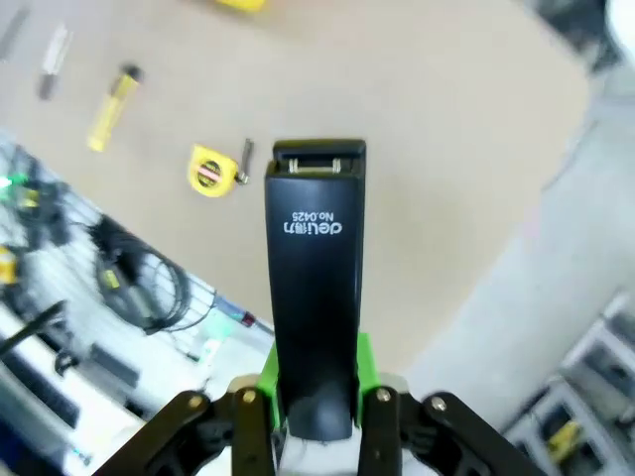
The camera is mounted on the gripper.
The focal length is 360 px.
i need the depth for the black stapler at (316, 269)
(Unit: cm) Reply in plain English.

11.1 cm, roughly.

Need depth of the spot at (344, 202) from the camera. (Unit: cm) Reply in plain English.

The camera is 10.4 cm from the spot at (344, 202).

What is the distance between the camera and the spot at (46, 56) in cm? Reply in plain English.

Roughly 43.7 cm.

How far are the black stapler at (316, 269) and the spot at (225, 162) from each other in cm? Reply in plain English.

~37.9 cm

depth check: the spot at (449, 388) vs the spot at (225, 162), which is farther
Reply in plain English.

The more distant is the spot at (449, 388).

